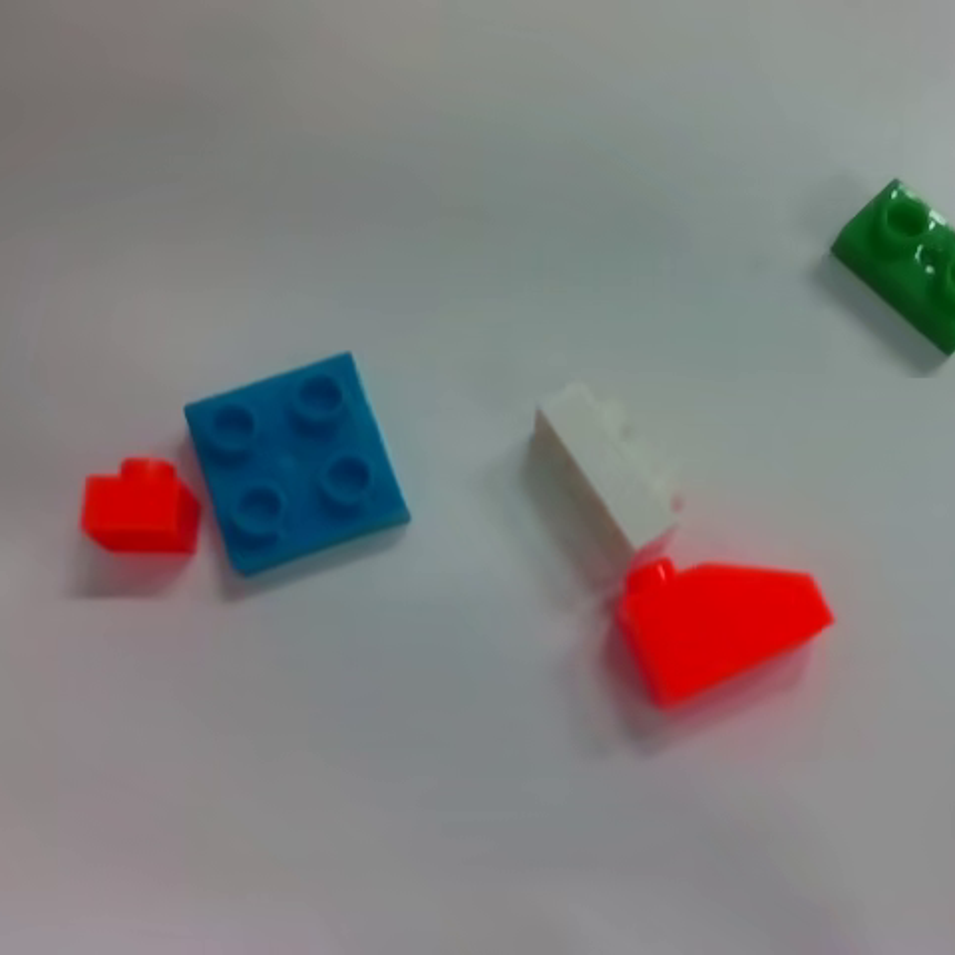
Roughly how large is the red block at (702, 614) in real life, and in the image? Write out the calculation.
Actual size ≈ 3.1 cm
Edges: (629, 649), (795, 571)
Size in pixels = √((795 - 629)² + (649 - 571)²) = 183 px
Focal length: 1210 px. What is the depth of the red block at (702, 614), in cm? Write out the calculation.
Distance from the camera = focal length · actual size / size in pixels = 1210 · 3.1 / 183 = 20.5 cm
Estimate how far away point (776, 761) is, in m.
0.21
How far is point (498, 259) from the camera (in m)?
0.23
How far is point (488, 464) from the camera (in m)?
0.22
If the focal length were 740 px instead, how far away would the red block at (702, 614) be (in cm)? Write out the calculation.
Distance from the camera = focal length · actual size / size in pixels = 740 · 3.1 / 183 = 12.5 cm
